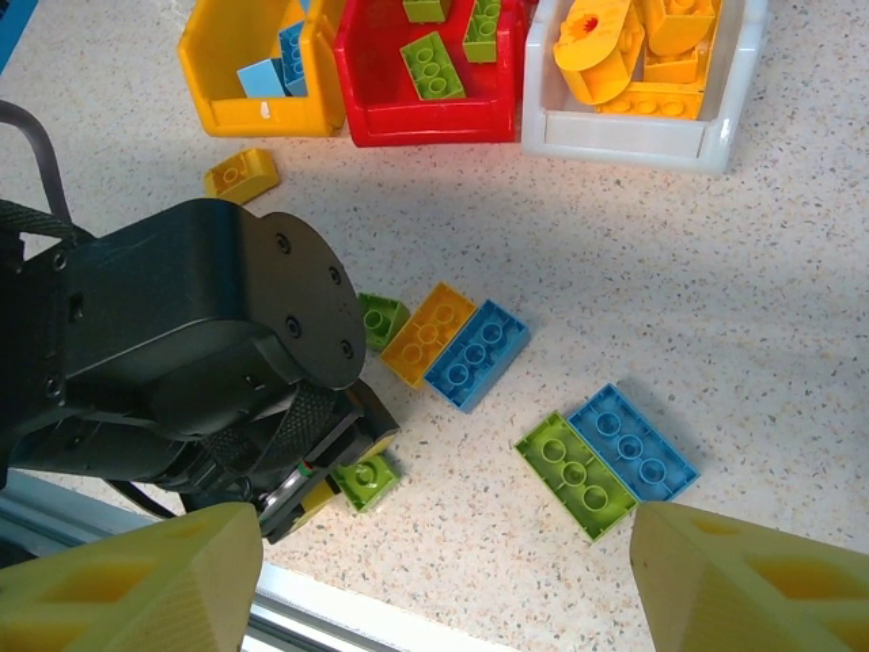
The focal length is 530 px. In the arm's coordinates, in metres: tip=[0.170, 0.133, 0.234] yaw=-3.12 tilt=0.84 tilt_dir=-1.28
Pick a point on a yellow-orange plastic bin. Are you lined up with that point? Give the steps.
Yellow-orange plastic bin: at (257, 116)
Spot straight below the gripper: (560, 524)
Error right in the image ≈ -0.204 m
Error up in the image ≈ 0.301 m
Image right, in the arm's axes = (cos(yaw), sin(yaw)) = (cos(-3.12), sin(-3.12)) = (-1.000, -0.022)
Image up, in the arm's axes = (-sin(yaw), cos(yaw)) = (0.022, -1.000)
Move = error right × image right + error up × image up = -0.204 × (-1.000, -0.022) + 0.301 × (0.022, -1.000) = (0.211, -0.297) m
Target = tip + move = (0.170, 0.133) + (0.211, -0.297) = (0.381, -0.164) m
Length of the move = √(0.211² + (-0.297)²) = 0.364 m
Lined up (within 0.02 m)? 0.364 ≥ 0.02, so no
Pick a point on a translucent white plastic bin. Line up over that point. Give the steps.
Translucent white plastic bin: at (630, 136)
Spot straight below the gripper: (560, 524)
Error right in the image ≈ 0.063 m
Error up in the image ≈ 0.214 m
Image right, in the arm's axes = (cos(yaw), sin(yaw)) = (cos(-3.12), sin(-3.12)) = (-1.000, -0.022)
Image up, in the arm's axes = (-sin(yaw), cos(yaw)) = (0.022, -1.000)
Move = error right × image right + error up × image up = 0.063 × (-1.000, -0.022) + 0.214 × (0.022, -1.000) = (-0.058, -0.215) m
Target = tip + move = (0.170, 0.133) + (-0.058, -0.215) = (0.112, -0.082) m
Length of the move = √((-0.058)² + (-0.215)²) = 0.223 m
Lined up before moving (within 0.02 m)? 0.223 ≥ 0.02, so no
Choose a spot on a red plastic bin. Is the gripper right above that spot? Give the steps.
Red plastic bin: at (427, 124)
Spot straight below the gripper: (560, 524)
Error right in the image ≈ -0.063 m
Error up in the image ≈ 0.257 m
Image right, in the arm's axes = (cos(yaw), sin(yaw)) = (cos(-3.12), sin(-3.12)) = (-1.000, -0.022)
Image up, in the arm's axes = (-sin(yaw), cos(yaw)) = (0.022, -1.000)
Move = error right × image right + error up × image up = -0.063 × (-1.000, -0.022) + 0.257 × (0.022, -1.000) = (0.069, -0.256) m
Target = tip + move = (0.170, 0.133) + (0.069, -0.256) = (0.239, -0.123) m
Length of the move = √(0.069² + (-0.256)²) = 0.265 m
Lined up (within 0.02 m)? 0.265 ≥ 0.02, so no
